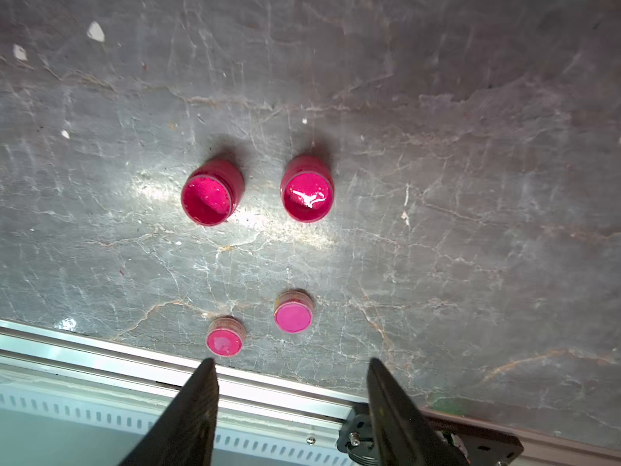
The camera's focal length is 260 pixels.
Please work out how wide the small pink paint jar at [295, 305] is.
3.2 cm
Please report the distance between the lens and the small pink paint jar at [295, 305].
21.3 cm
